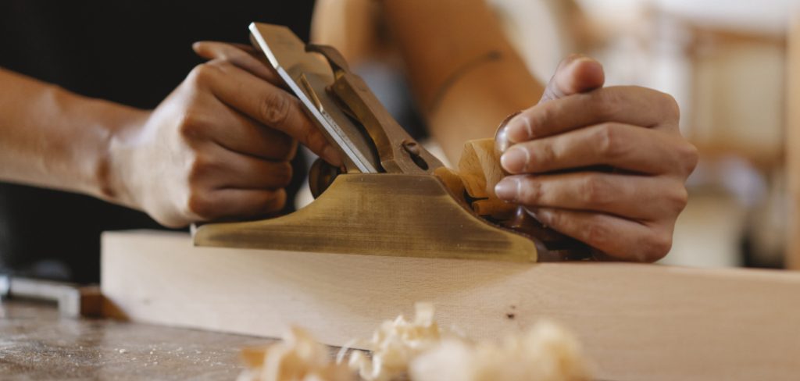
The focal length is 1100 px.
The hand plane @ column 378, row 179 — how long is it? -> 22.0 centimetres
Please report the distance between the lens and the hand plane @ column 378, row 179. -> 58.2 centimetres
